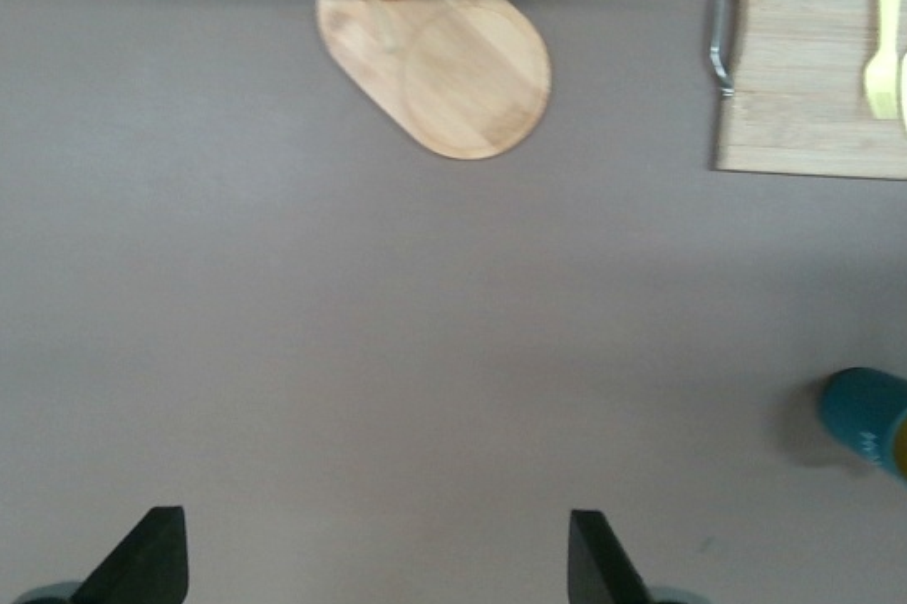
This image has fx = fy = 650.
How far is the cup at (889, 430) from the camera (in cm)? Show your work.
True size ≈ 7.7 cm
Edges: (878, 465), (906, 380)
Size in pixels = √((906 - 878)² + (465 - 380)²) = 89 px
Depth = focal length · true size / size in pixels = 650 · 7.7 / 89 = 56.2 cm
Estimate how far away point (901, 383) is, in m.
0.552
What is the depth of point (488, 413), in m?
0.615
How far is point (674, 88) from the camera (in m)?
0.568
